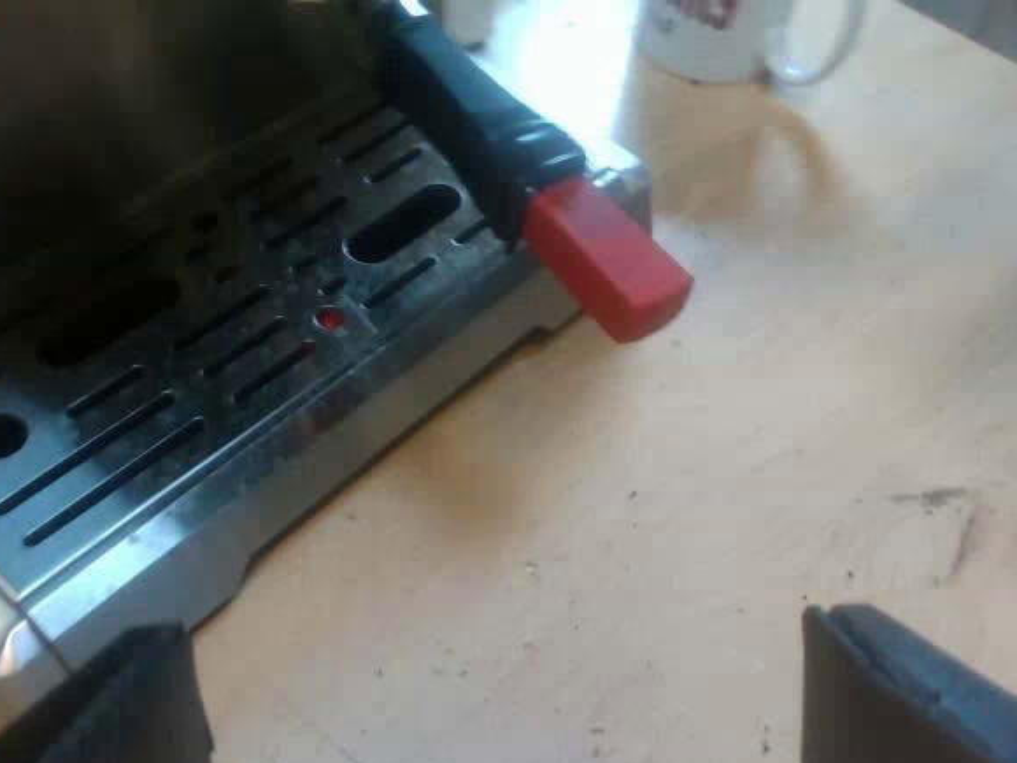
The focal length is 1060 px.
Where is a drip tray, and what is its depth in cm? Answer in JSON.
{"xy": [184, 376], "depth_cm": 35.9}
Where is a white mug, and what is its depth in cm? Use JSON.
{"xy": [704, 39], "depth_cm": 54.9}
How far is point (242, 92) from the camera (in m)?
0.412
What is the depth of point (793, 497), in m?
0.417
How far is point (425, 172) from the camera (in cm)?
42.4
